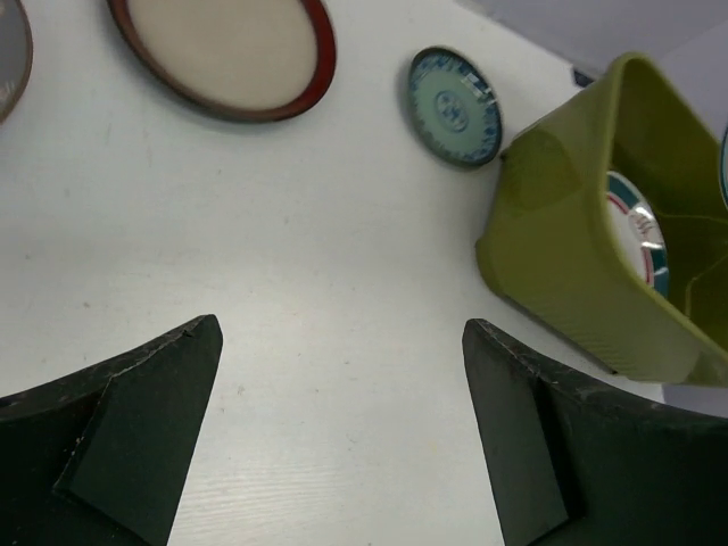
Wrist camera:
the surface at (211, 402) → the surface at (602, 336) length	41.8 centimeters
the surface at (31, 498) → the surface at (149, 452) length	3.7 centimeters
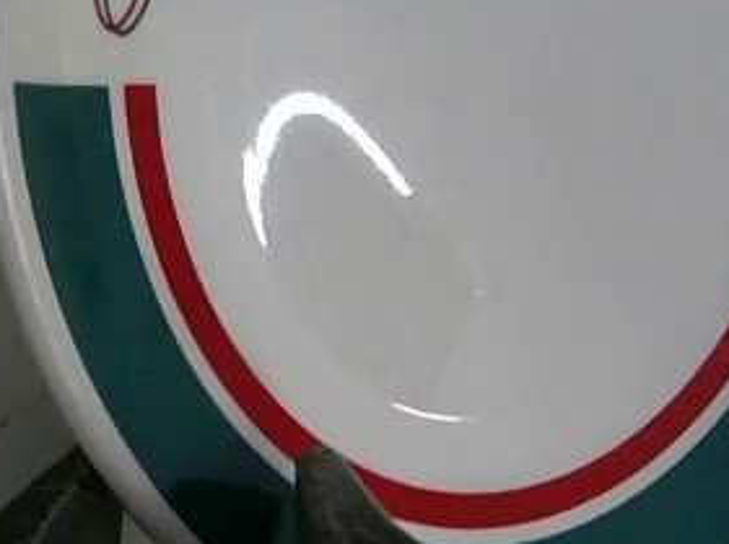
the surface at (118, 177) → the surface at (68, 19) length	2.0 centimeters
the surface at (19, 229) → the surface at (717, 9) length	14.4 centimeters
